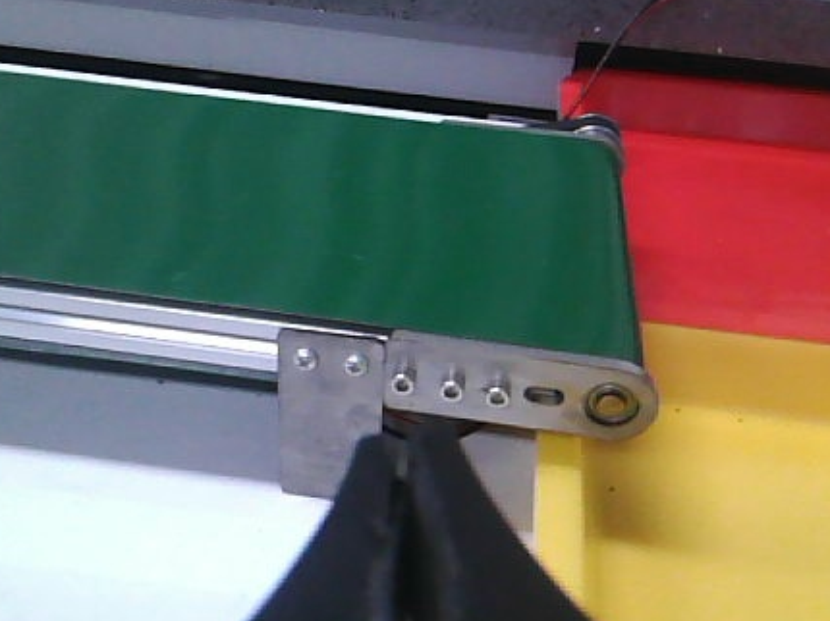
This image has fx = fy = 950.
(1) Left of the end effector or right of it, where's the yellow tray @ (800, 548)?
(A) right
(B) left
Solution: A
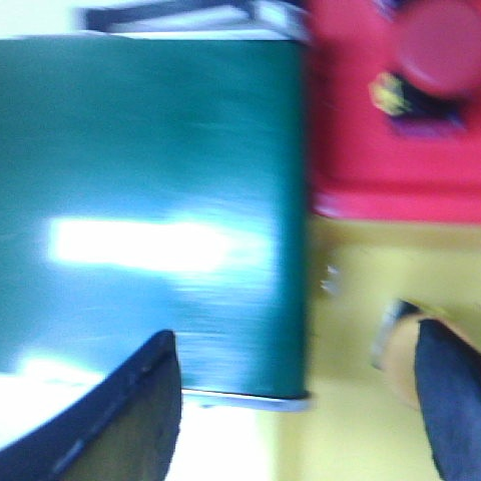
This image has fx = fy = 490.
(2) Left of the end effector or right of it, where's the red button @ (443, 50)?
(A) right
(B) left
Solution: A
